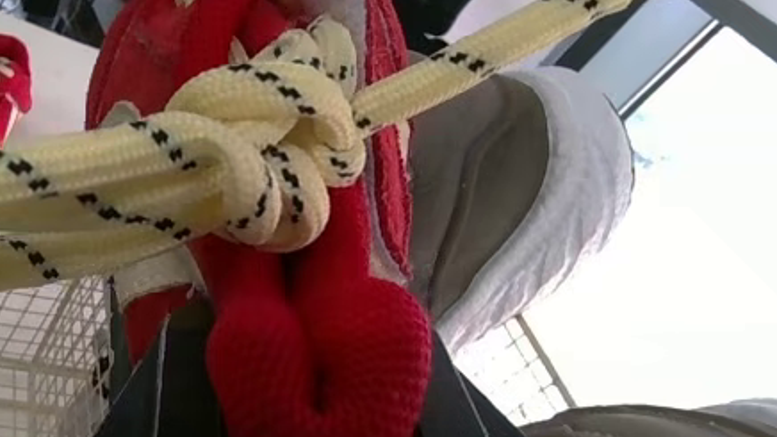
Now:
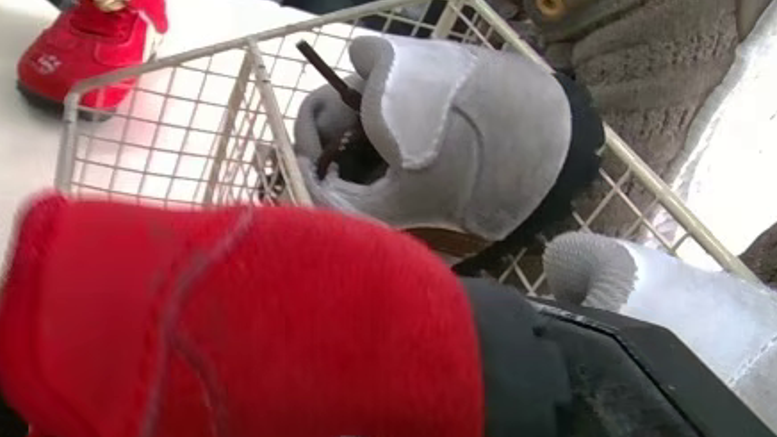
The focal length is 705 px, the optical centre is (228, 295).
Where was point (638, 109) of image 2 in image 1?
hidden
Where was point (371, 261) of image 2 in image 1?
moved
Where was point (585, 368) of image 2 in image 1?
on the gripper
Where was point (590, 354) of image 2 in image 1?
on the gripper
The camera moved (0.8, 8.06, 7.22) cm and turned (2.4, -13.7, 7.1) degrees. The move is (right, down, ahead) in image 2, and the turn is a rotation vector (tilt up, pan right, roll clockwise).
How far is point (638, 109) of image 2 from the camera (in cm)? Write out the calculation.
In image 1: hidden, so can't triangulate
Estimated depth ≈ 20.2 cm
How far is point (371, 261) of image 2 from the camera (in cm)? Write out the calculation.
In image 1: it moved, so can't triangulate
Estimated depth ≈ 7.6 cm
